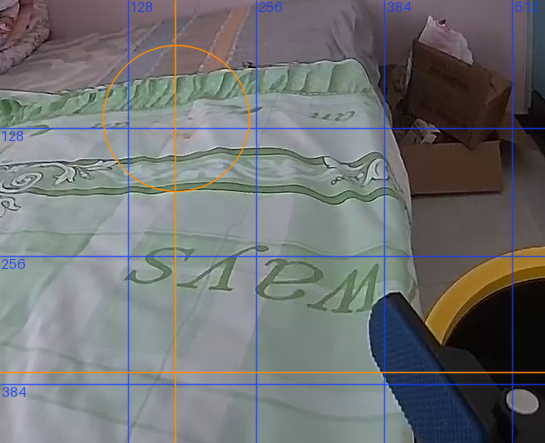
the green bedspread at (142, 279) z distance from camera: 16.6 inches
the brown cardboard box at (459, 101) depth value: 52.7 inches
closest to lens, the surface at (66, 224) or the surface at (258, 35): the surface at (66, 224)
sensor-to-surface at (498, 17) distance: 57.6 inches
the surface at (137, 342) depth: 14.0 inches
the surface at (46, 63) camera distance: 53.8 inches
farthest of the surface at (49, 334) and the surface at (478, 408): the surface at (49, 334)
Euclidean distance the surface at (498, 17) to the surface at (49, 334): 65.8 inches
